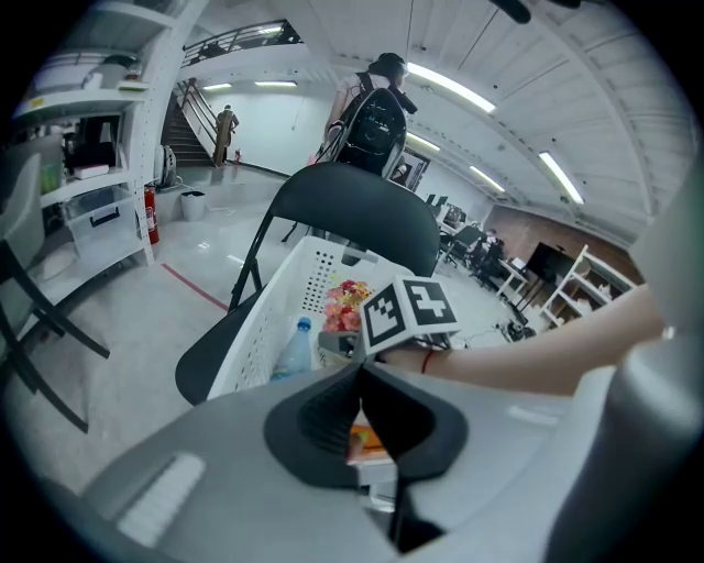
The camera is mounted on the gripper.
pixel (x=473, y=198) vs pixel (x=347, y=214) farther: pixel (x=473, y=198)
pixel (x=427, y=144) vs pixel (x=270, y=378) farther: pixel (x=427, y=144)
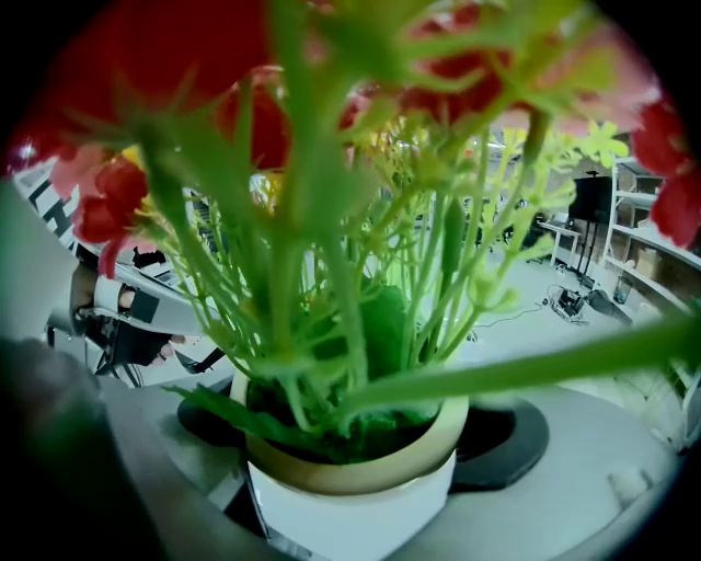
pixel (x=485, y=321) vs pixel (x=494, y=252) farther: pixel (x=494, y=252)
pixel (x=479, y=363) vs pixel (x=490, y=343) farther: pixel (x=490, y=343)
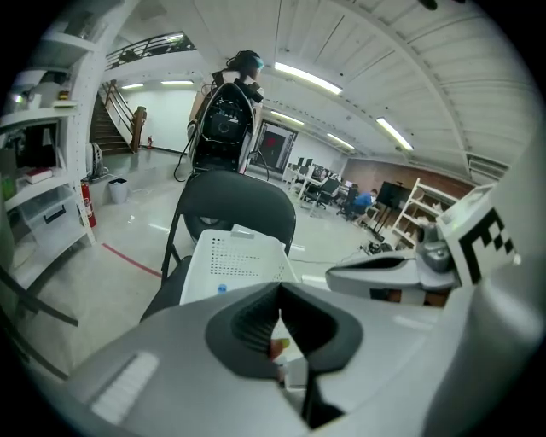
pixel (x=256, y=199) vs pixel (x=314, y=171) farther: pixel (x=314, y=171)
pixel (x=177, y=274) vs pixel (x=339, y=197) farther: pixel (x=339, y=197)
